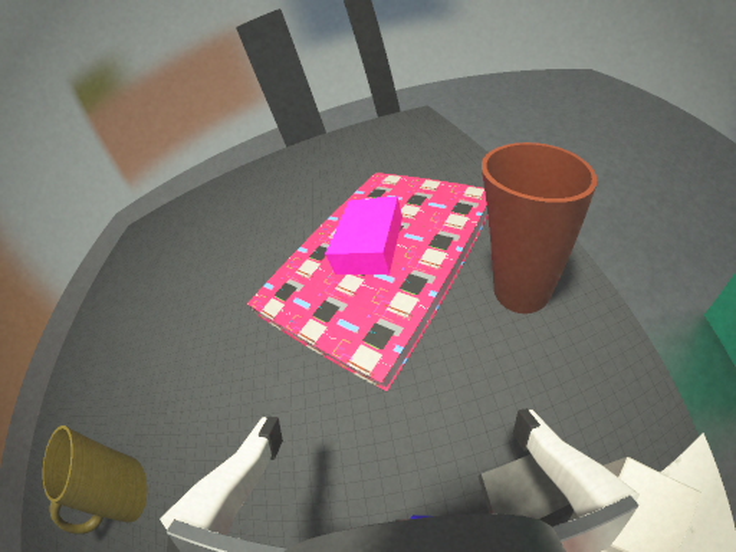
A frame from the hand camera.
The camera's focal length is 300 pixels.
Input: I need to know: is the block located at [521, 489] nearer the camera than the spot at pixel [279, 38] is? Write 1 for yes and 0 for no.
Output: 1
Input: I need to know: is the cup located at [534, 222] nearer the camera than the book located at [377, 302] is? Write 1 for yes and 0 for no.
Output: 1
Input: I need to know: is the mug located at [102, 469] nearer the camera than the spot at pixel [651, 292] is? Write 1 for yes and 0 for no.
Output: 1
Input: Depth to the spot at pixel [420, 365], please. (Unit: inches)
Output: 7.9 in.
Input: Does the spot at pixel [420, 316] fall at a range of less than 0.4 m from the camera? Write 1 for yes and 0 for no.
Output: 1
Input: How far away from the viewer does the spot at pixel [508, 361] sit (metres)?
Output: 0.183 m.
